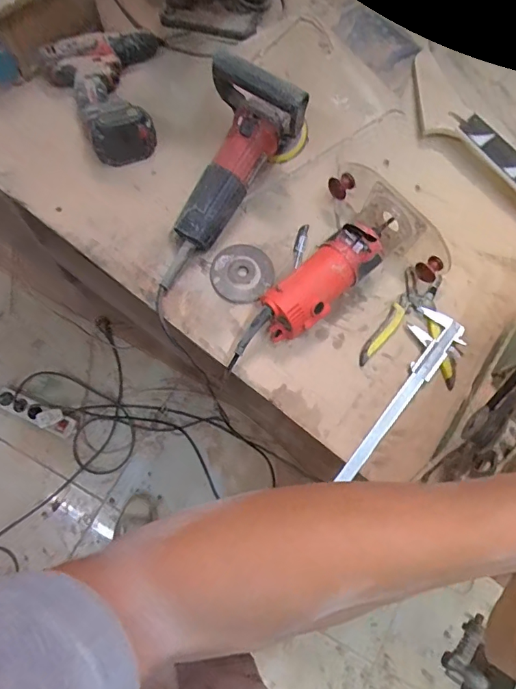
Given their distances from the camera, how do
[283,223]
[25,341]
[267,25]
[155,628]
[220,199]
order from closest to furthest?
[155,628] → [220,199] → [283,223] → [267,25] → [25,341]

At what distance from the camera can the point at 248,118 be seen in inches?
23.22

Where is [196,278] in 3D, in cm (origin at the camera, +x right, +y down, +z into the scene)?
(-8.5, -9.1, 63.0)

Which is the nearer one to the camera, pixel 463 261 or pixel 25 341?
pixel 463 261

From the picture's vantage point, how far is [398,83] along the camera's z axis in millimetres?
738

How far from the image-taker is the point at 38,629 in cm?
18.8

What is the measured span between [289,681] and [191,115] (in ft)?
4.12

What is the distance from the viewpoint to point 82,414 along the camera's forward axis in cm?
122.5

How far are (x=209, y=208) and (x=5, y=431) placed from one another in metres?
1.00

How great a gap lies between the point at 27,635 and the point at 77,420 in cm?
111.0

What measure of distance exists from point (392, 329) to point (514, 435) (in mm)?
213

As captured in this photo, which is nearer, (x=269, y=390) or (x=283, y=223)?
(x=269, y=390)

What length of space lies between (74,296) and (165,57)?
2.721ft

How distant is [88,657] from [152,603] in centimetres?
3.5

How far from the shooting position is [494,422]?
47.0 cm

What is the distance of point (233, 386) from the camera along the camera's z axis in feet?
3.93

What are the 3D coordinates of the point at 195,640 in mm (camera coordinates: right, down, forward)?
(-30, 143, 221)

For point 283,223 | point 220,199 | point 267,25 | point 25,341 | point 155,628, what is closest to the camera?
point 155,628

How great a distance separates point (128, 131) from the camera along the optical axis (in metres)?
0.62

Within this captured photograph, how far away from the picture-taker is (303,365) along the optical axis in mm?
610

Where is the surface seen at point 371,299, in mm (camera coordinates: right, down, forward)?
(161, -63, 643)

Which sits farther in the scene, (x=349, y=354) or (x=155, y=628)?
(x=349, y=354)

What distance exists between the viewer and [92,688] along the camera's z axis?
18.3 centimetres
